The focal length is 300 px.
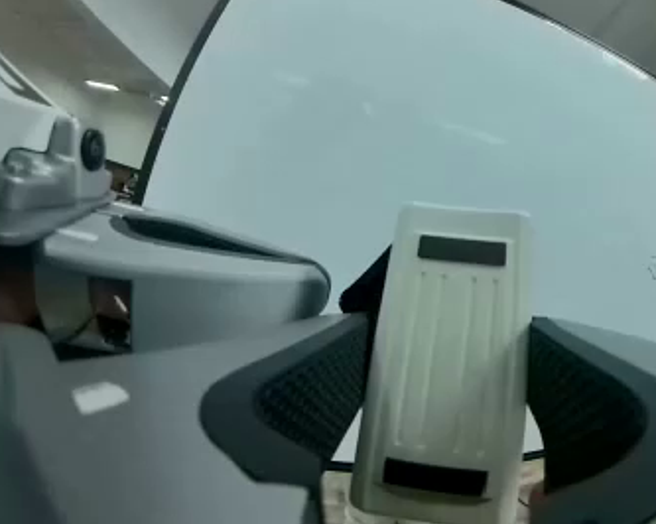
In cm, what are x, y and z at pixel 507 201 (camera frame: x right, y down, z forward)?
(31.1, -9.6, 45.4)

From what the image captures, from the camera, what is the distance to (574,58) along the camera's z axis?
412 millimetres

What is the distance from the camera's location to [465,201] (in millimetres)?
460

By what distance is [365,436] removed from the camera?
0.098 meters

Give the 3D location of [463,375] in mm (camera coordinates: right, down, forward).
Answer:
(39, 37, 88)

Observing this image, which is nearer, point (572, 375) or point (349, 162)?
point (572, 375)

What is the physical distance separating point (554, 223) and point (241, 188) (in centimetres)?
56.2

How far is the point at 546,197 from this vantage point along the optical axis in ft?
1.458

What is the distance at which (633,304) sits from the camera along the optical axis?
0.435m

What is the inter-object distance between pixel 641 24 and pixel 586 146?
9.343ft

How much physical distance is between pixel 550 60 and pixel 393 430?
2.435ft

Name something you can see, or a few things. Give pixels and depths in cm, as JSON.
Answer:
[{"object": "whiteboard", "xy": [448, 107], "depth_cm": 45.5}, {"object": "eraser", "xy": [442, 363], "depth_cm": 9.1}]

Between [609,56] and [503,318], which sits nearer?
[503,318]

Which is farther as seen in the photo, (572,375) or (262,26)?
(262,26)

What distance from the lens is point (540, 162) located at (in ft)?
1.448

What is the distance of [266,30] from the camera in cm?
47.7

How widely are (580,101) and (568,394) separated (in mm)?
705

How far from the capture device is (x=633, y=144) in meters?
0.410
